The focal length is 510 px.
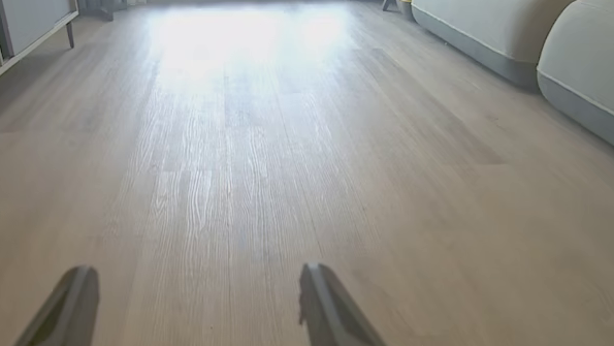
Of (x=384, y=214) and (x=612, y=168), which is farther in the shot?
(x=612, y=168)

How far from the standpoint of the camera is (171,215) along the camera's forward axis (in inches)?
43.52

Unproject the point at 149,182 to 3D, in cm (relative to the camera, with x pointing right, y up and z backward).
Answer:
(-39.6, -2.2, -123.6)

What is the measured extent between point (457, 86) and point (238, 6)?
1.904 meters

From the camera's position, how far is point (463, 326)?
2.793 ft

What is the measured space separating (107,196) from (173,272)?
0.358 m

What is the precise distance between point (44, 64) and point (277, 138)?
1.329 meters

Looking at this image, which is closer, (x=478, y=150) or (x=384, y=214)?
(x=384, y=214)

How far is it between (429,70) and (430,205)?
41.38 inches

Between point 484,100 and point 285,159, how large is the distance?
2.653 ft

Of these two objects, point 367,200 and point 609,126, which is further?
point 609,126

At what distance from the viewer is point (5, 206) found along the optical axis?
1.104m

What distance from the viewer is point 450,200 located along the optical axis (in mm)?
1220

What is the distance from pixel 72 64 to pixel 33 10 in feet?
1.290

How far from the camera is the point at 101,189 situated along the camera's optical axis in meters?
1.197

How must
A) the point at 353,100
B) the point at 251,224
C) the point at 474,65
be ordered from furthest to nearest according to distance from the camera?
the point at 474,65 > the point at 353,100 > the point at 251,224

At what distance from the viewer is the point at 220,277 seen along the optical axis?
3.020 feet

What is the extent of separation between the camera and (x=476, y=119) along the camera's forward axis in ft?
5.504

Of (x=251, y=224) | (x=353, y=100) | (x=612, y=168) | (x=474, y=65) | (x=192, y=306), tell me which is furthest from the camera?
(x=474, y=65)

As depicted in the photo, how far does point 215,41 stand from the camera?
2.566 metres

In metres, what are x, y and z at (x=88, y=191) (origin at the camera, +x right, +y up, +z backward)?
(-0.537, -0.043, -1.184)

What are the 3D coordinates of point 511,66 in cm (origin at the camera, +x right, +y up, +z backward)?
(68.2, 35.6, -190.5)

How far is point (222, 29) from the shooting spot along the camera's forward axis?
2.781m
